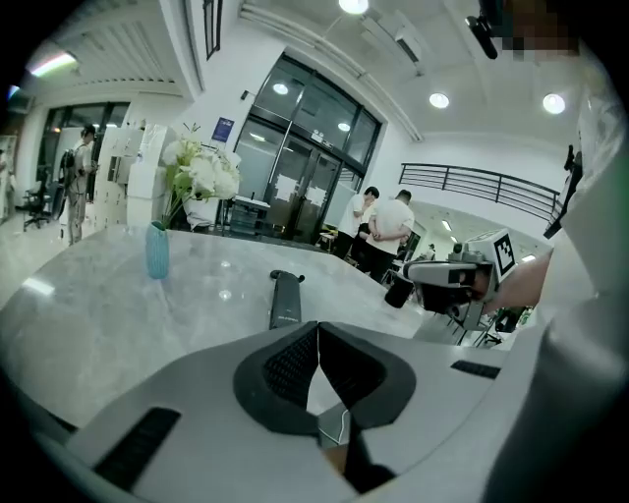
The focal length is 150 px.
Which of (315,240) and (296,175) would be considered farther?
(315,240)

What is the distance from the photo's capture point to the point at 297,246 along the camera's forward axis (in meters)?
3.309

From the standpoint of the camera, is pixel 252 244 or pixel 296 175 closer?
pixel 252 244

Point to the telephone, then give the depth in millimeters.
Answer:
(284, 301), 270 millimeters

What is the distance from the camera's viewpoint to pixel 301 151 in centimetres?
299.9

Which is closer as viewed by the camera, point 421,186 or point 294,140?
point 294,140

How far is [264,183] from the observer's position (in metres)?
2.867

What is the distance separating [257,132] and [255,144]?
0.278 meters

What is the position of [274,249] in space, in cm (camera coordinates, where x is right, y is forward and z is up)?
(-19.2, 67.8, 1.0)

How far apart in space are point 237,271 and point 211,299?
0.138 m

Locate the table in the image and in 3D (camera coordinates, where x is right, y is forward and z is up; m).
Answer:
[206, 314], at (-0.201, 0.225, -0.118)

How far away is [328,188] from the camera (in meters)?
3.654

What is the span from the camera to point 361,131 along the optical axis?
11.080 ft

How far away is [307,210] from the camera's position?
3.558m

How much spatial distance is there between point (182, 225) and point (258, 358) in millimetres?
2885

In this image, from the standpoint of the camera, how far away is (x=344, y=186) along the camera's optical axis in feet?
12.662

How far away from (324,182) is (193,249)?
11.948 feet

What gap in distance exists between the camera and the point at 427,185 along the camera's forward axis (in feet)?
11.595

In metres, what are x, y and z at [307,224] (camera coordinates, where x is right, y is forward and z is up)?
(-0.220, 3.675, 0.671)
